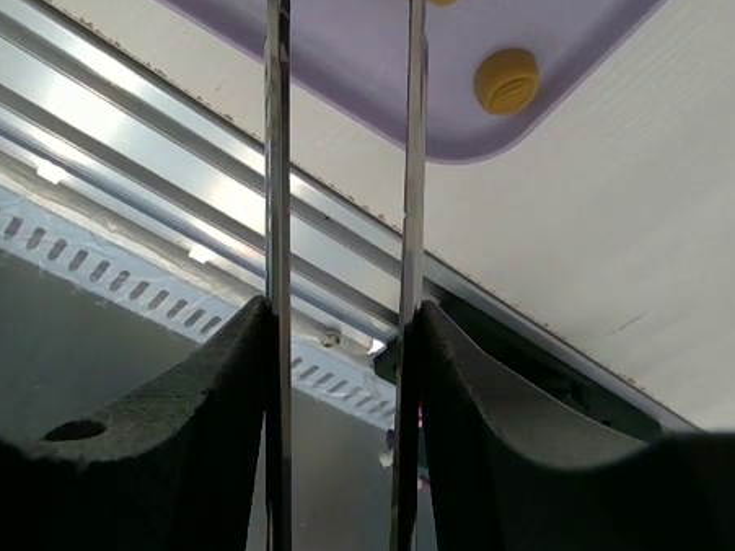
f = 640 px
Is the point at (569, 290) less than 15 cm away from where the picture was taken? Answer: No
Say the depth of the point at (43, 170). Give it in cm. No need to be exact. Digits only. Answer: 28
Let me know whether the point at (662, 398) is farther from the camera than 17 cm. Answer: Yes
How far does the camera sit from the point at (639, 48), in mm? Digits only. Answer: 241
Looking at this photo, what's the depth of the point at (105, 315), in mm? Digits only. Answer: 344
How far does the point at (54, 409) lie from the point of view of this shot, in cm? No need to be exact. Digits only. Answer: 40
